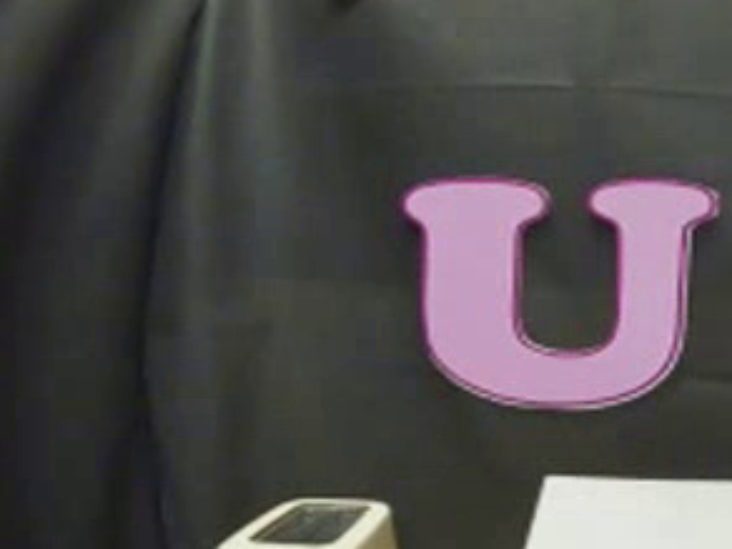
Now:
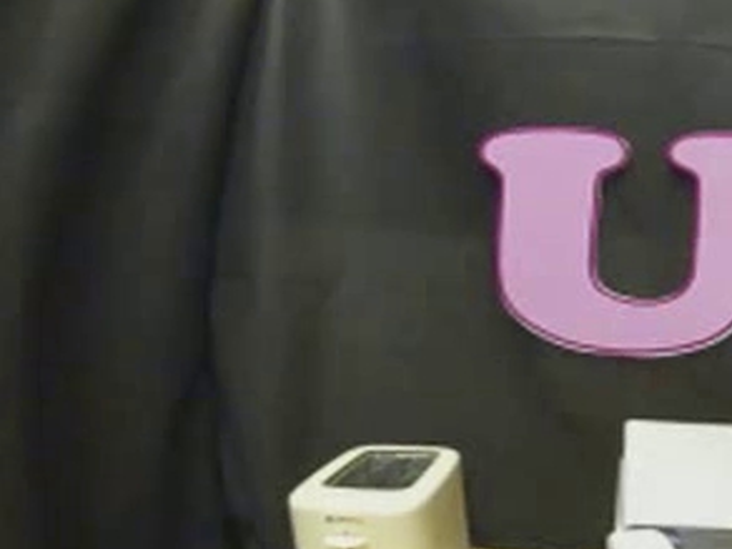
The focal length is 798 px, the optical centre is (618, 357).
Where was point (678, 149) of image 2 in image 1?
[598, 198]
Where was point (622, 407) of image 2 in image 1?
[548, 460]
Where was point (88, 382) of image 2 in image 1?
[27, 433]
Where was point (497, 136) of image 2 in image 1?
[419, 188]
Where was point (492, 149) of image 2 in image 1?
[414, 201]
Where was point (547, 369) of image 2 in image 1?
[478, 421]
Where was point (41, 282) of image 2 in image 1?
out of view
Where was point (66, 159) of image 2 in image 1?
out of view
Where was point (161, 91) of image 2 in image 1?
[92, 144]
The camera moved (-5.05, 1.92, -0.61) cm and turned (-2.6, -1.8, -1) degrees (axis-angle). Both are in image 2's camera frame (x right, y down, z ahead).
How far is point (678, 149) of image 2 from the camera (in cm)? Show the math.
Match in image 1: (598, 198)
Lens distortion: too large to triangulate
Depth ≈ 75.4 cm
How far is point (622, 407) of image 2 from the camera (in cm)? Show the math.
Match in image 1: (548, 460)
Lens distortion: too large to triangulate
Depth ≈ 81.5 cm
